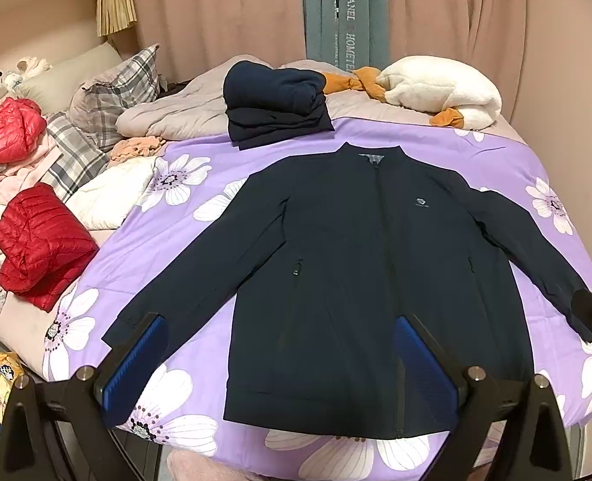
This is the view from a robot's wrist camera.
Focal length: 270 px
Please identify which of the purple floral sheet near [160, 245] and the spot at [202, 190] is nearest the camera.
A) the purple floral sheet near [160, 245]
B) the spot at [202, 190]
A
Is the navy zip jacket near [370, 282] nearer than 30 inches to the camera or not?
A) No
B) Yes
B
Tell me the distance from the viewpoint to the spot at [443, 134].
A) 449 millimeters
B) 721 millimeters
B
